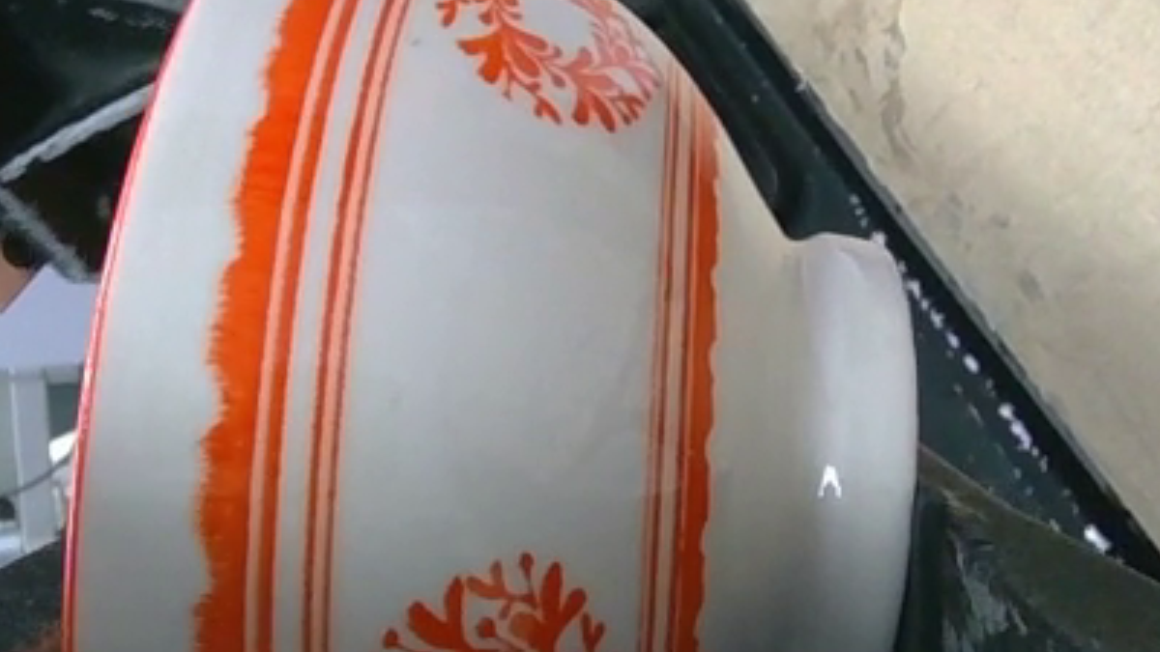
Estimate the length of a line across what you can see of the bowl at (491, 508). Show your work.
Actual size ≈ 6.4 cm
Edge pixels: (83, 411), (912, 489)
Apparent size = √((912 − 83)² + (489 − 411)²) = 833 px
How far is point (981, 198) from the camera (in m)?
0.328
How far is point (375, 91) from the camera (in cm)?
9.2
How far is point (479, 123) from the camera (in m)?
0.093
